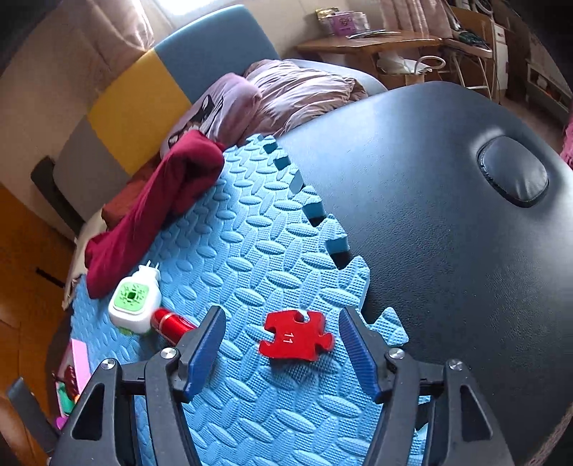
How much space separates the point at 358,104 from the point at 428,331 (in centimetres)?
33.6

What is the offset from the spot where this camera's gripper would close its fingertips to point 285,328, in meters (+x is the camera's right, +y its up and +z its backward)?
(0.001, -0.014, -0.006)

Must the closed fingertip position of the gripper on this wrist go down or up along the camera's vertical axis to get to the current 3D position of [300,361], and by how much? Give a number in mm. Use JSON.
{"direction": "down", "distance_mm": 39}

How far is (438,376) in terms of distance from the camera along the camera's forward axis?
0.206ft

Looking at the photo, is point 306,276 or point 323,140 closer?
point 306,276

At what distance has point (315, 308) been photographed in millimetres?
152

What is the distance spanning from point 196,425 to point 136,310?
0.382 feet

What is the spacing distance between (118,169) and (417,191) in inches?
38.68

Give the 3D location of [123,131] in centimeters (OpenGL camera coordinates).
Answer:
(-60.9, 45.7, -58.7)

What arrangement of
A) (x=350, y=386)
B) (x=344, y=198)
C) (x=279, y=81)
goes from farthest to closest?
(x=279, y=81)
(x=344, y=198)
(x=350, y=386)

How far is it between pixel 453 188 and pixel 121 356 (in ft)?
1.37

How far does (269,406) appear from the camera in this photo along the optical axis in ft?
0.41

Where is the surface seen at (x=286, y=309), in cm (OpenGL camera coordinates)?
(0.3, -4.4, -16.0)

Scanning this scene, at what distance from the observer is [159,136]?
66.0cm

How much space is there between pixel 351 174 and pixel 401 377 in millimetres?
195

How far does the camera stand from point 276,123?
14.50 inches

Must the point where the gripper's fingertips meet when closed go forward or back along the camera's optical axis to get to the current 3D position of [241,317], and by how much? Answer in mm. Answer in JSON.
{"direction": "forward", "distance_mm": 40}

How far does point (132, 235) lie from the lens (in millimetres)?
252

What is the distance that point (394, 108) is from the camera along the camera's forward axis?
24.7 centimetres

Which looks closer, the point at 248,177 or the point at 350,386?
the point at 350,386

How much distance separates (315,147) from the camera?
0.25 metres

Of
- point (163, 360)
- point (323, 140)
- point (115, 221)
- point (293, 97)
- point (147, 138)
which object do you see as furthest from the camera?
point (147, 138)

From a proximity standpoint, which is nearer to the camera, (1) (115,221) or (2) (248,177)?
(2) (248,177)

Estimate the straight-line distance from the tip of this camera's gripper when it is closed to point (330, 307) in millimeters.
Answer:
38

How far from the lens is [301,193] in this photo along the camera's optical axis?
8.34 inches

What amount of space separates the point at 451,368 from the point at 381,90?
519 millimetres

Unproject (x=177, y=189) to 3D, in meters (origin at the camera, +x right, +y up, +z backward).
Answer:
(-0.125, 0.073, -0.236)
